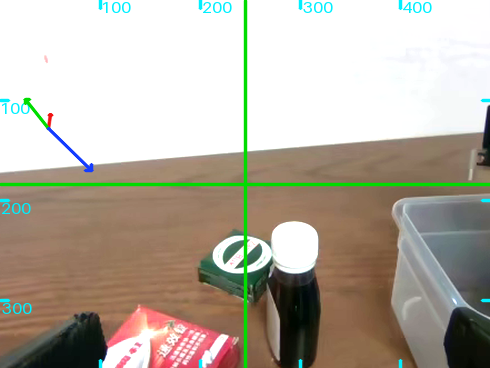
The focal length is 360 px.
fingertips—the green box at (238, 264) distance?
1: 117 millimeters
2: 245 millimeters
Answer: 2
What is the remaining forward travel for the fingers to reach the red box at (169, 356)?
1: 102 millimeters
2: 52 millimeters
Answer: 1
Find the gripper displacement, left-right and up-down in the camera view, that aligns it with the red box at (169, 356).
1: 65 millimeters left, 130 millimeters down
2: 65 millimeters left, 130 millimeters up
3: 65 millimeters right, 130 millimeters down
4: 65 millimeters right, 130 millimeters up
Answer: 1
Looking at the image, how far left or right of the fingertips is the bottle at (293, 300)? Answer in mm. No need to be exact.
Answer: 19 millimeters right
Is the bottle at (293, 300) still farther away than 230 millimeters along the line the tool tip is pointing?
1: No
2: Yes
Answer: 1
